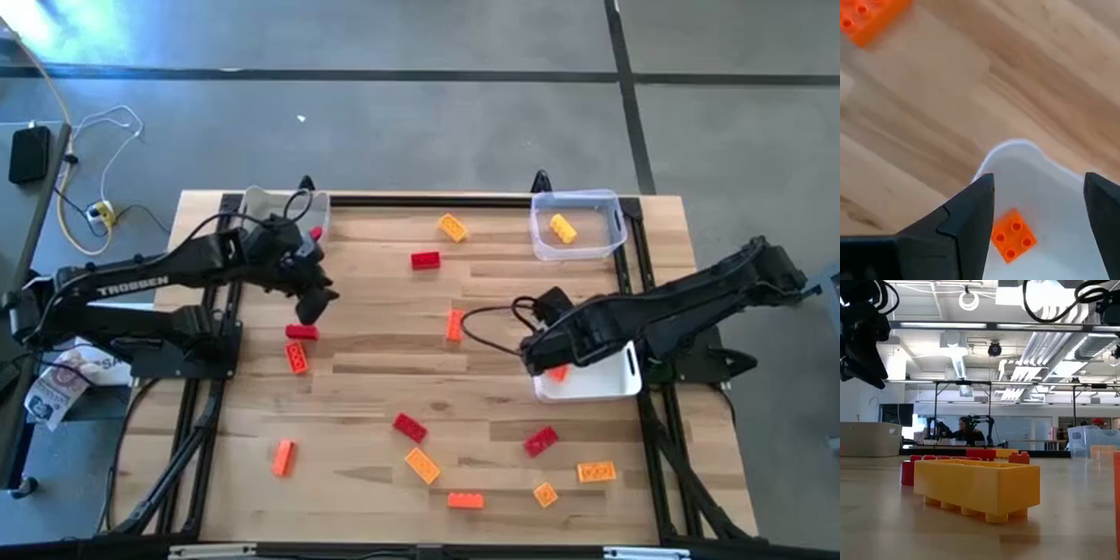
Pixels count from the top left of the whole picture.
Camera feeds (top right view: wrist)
Question: What would you say the width of the orange block located at <1013, 234> is? Use a full sentence.
Answer: The orange block located at <1013, 234> has a width of 1.2 in.

Question: Please tell me the depth of the orange block located at <1013, 234> as seen from the camera. Use a full sentence.
Answer: In camera coordinates, the orange block located at <1013, 234> has a depth of 8.2 in.

